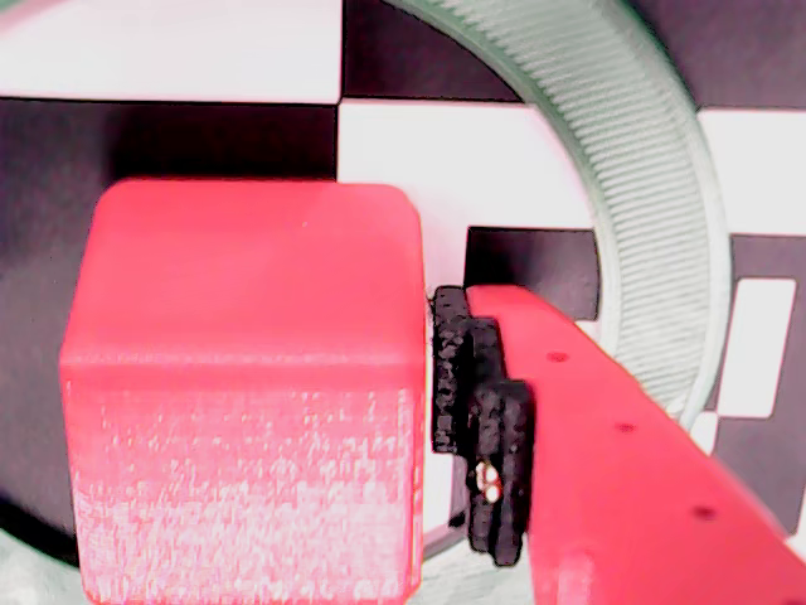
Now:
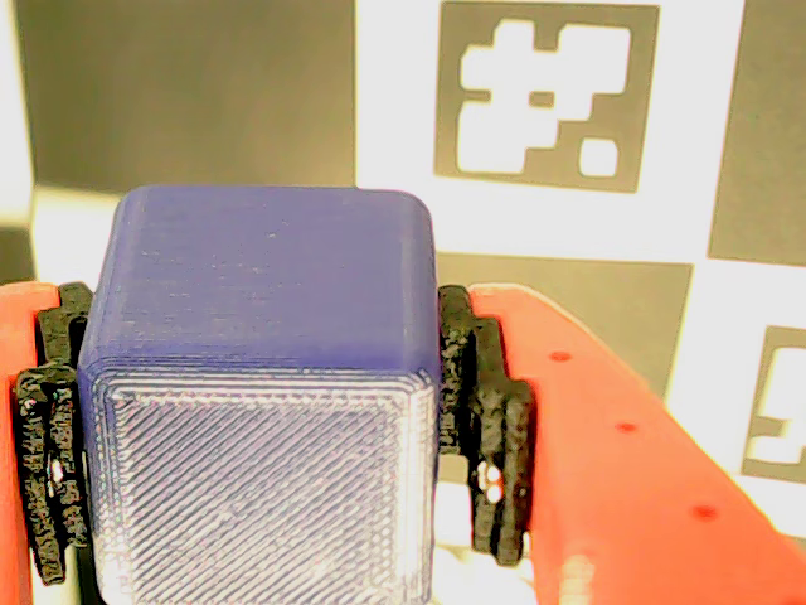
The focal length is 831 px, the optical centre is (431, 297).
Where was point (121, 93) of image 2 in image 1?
out of view
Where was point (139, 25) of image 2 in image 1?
out of view
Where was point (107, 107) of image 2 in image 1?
out of view
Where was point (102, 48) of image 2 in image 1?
out of view
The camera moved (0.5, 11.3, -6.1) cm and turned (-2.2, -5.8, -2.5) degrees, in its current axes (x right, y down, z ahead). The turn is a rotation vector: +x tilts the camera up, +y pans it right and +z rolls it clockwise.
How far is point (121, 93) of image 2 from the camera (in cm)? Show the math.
In image 1: out of view, so can't triangulate
Estimated depth: about 28.5 cm
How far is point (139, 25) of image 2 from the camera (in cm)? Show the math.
In image 1: out of view, so can't triangulate
Estimated depth: about 27.4 cm
